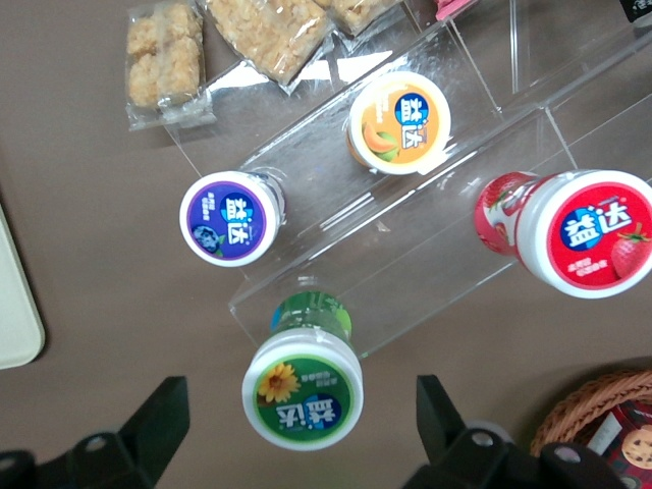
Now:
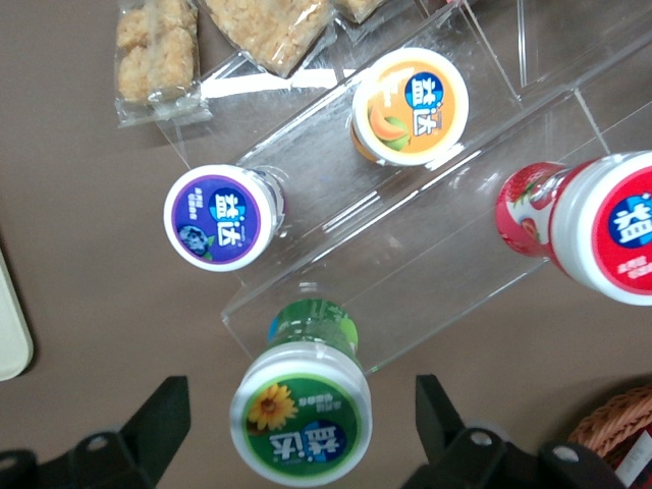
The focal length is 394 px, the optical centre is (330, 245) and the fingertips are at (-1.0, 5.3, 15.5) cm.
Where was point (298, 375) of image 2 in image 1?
[301, 356]
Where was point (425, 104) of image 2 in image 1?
[412, 121]
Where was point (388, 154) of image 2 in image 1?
[380, 164]
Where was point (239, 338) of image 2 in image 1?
[245, 326]
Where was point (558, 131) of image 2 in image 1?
[531, 144]
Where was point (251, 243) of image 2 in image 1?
[257, 242]
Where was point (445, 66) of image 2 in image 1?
[430, 88]
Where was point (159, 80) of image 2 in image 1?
[168, 87]
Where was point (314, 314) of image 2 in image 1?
[313, 304]
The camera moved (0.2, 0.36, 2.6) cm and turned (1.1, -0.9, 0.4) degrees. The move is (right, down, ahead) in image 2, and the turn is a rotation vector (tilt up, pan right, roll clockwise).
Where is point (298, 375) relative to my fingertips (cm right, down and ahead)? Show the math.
In image 1: (301, 356)
Lens distortion: small
Corrected for the turn = (301, 356) rotated by (-1.1, 0.9, -0.4) degrees = (308, 364)
Shift in y = 364 − 375 = -11 px
Pixels from centre = 364 − 245 = 119 px
Depth = (focal length × move down − pixels from centre × move ahead) / shift = (394 × 0.36 − 119 × 2.6) / (-11) = (141.84 − 309.4) / (-11) = -167.56 / (-11) = 15.2 cm
Right of the camera = (x − centre x) × depth / focal length = (298 − 330) × 15.2 / 394 = -1.2 cm
Down from the camera = (y − centre y) × depth / focal length = (375 − 245) × 15.2 / 394 = 5.0 cm
Offset = (right, down, depth) − fingertips = (-1.2, 5.0, 15.2) − (-1.0, 5.3, 15.5) = (-0.2, -0.3, -0.3) cm
Would closing now pinch that exact spot? yes
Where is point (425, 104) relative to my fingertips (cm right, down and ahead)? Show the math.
In image 1: (412, 121)
Lens distortion: small
Corrected for the turn = (412, 121) rotated by (-1.1, 0.9, -0.4) degrees = (417, 128)
Shift in y = 128 − 104 = 24 px
Pixels from centre = 128 − 245 = -117 px
Depth = (focal length × move down − pixels from centre × move ahead) / shift = (394 × 0.36 − (-117) × 2.6) / 24 = (141.84 − (-304.2)) / 24 = 446.04 / 24 = 18.6 cm
Right of the camera = (x − centre x) × depth / focal length = (425 − 330) × 18.6 / 394 = 4.5 cm
Down from the camera = (y − centre y) × depth / focal length = (104 − 245) × 18.6 / 394 = -6.7 cm
Offset = (right, down, depth) − fingertips = (4.5, -6.7, 18.6) − (-1.0, 5.3, 15.5) = (5.5, -12.0, 3.1) cm
Would closing now pinch that exact spot? no
